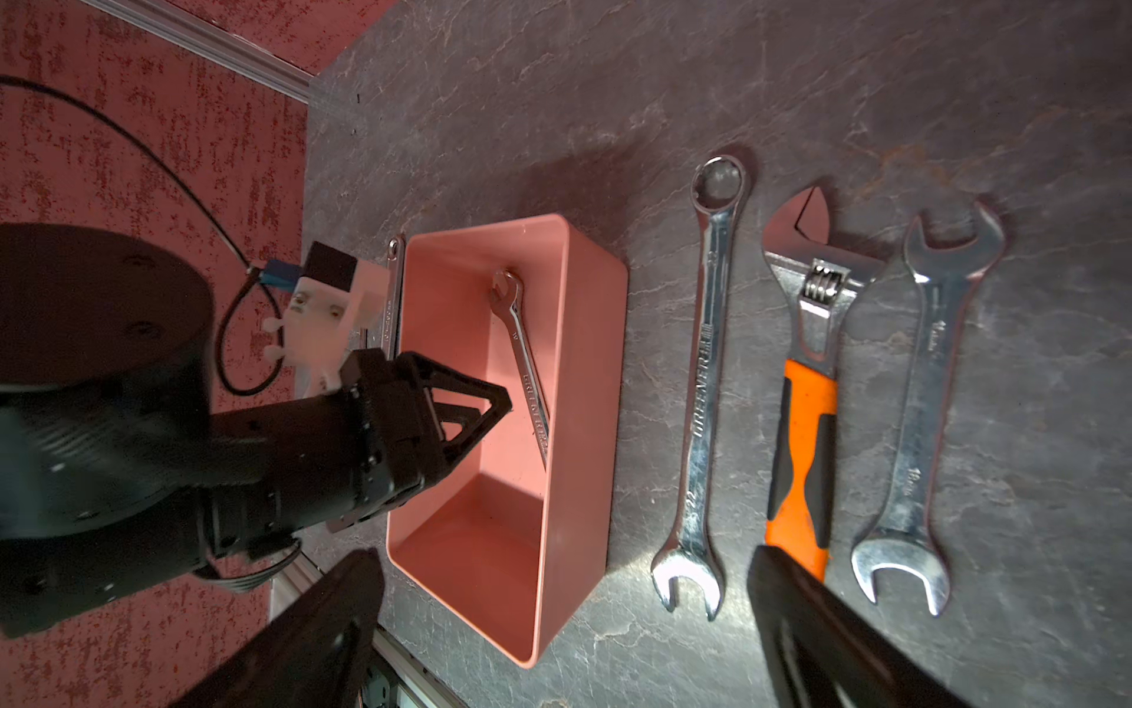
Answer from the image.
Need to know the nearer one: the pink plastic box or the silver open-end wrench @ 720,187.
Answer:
the silver open-end wrench
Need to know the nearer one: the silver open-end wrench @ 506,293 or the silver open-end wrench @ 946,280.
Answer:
The silver open-end wrench @ 946,280 is nearer.
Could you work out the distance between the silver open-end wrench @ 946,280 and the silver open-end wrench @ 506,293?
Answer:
I get 27.8 cm.
